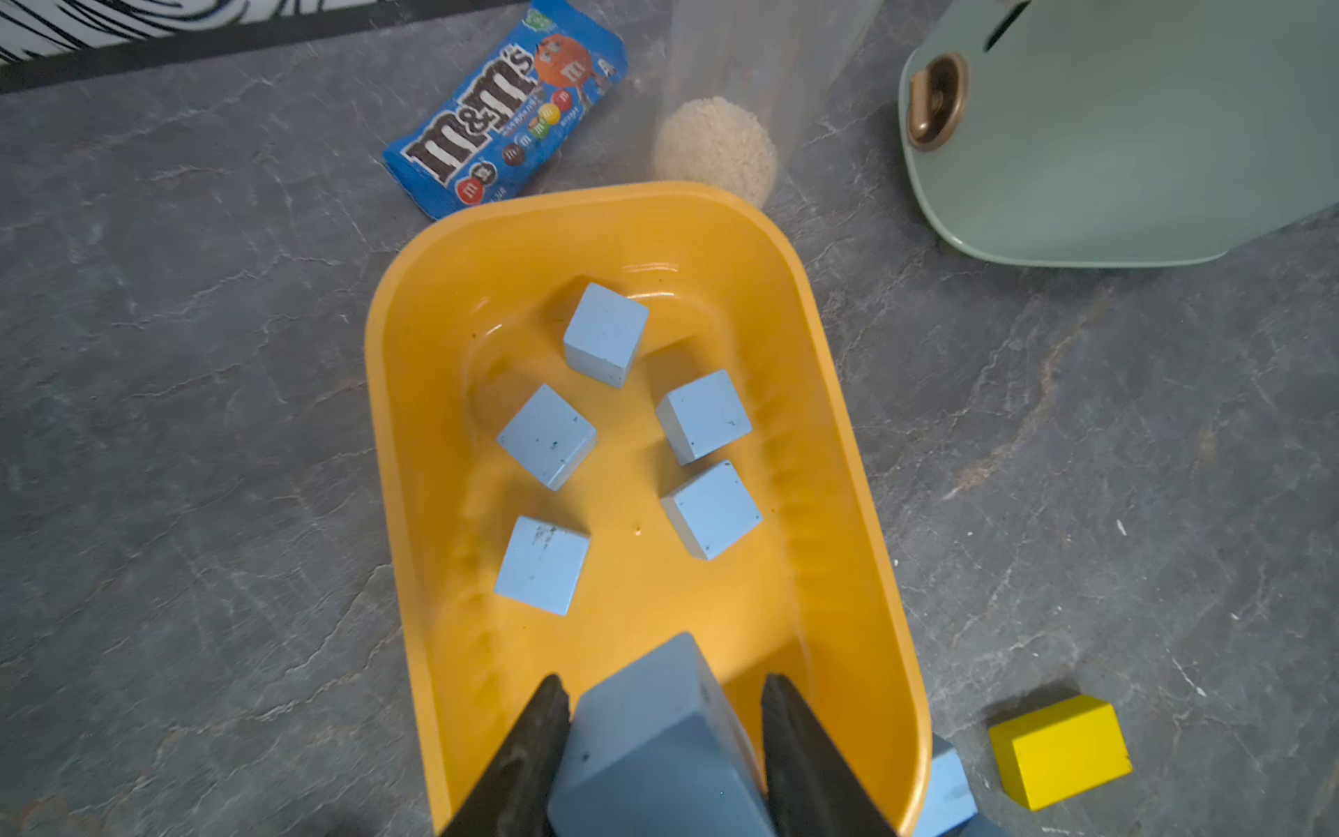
[request] Determine the vector, in cm, from the camera's origin to the blue candy packet, with components along x right, y up, z backward.
[reply] [-9.5, 12.3, -23.0]
